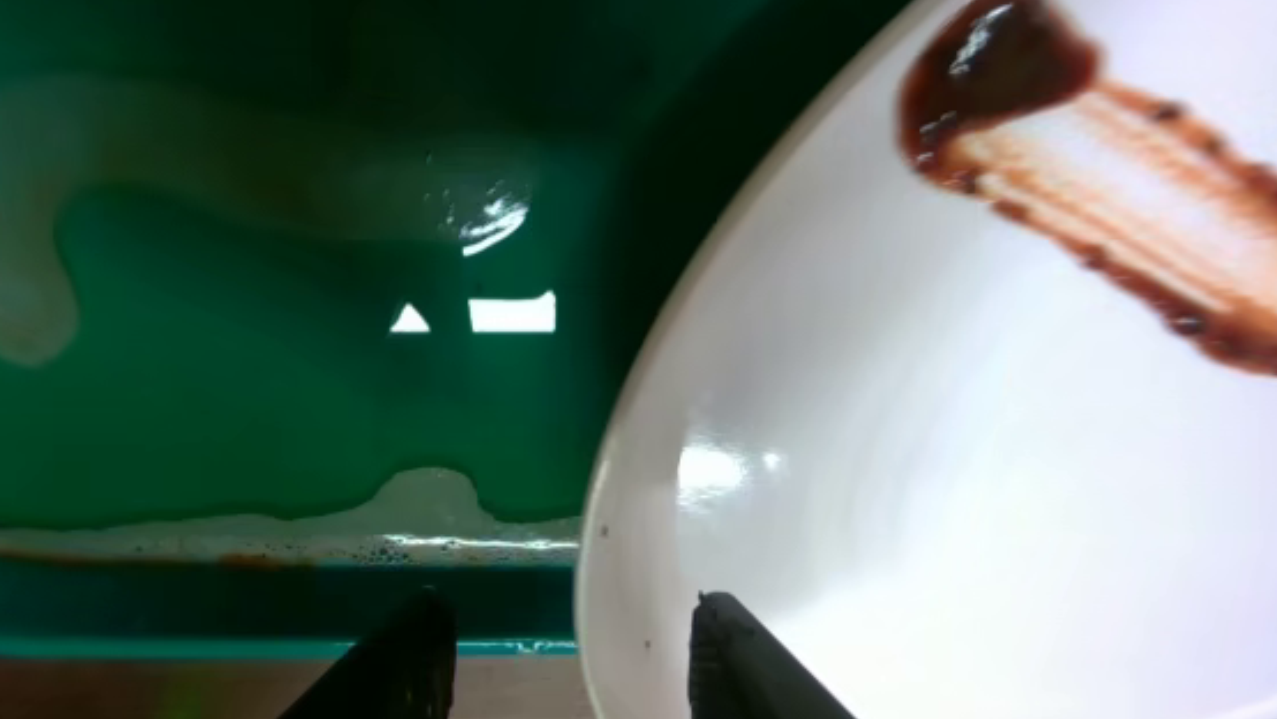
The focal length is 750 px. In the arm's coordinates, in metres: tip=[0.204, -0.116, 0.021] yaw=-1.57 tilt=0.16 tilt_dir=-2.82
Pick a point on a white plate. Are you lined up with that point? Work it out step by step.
White plate: pixel (930, 452)
Where the gripper would land: (559, 471)
Gap right in the picture ≈ 0.058 m
Gap up in the picture ≈ 0.005 m
Picture right, in the arm's axes = (cos(yaw), sin(yaw)) = (cos(-1.57), sin(-1.57)) = (0.001, -1.000)
Picture up, in the arm's axes = (-sin(yaw), cos(yaw)) = (1.000, 0.001)
Move = gap right × picture right + gap up × picture up = 0.058 × (0.001, -1.000) + 0.005 × (1.000, 0.001) = (0.005, -0.058) m
New position = tip + move = (0.204, -0.116) + (0.005, -0.058) = (0.209, -0.174) m
Distance to move = √(0.005² + (-0.058)²) = 0.058 m
Lined up (within 0.02 m)? 0.058 ≥ 0.02, so no
